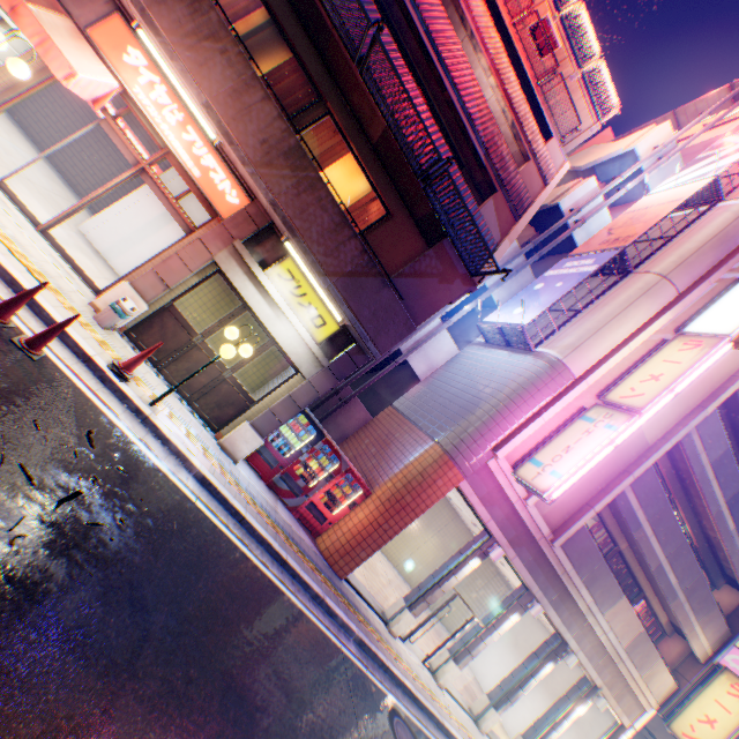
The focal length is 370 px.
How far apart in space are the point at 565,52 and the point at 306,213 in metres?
16.6

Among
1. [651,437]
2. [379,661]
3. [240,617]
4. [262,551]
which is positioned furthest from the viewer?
[651,437]

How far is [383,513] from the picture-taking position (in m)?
10.4

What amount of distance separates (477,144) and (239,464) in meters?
11.0

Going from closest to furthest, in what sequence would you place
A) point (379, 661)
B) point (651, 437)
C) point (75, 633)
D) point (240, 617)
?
1. point (75, 633)
2. point (240, 617)
3. point (379, 661)
4. point (651, 437)

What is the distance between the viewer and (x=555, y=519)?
12.0 metres

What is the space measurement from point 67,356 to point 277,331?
3934 mm

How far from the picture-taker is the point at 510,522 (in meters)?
11.6

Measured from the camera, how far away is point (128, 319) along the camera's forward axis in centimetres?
793

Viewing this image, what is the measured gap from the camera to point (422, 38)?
959cm

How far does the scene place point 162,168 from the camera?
13.0m

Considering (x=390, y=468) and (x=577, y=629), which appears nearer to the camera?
(x=390, y=468)

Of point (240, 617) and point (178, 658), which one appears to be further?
point (240, 617)

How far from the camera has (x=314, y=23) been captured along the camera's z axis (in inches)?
308

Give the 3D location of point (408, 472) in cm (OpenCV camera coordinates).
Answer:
(113, 302, 1080)

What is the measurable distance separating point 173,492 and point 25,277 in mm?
4370

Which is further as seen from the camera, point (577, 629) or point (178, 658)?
point (577, 629)

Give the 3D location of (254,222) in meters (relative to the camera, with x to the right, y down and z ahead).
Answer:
(-2.58, -3.31, 8.30)

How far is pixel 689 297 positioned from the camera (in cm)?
1150

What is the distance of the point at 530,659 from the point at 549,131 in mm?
20653

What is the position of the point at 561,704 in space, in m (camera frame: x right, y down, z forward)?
(7.40, 12.91, 14.22)

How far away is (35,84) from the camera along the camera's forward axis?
742cm

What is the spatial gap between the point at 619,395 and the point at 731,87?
1835cm
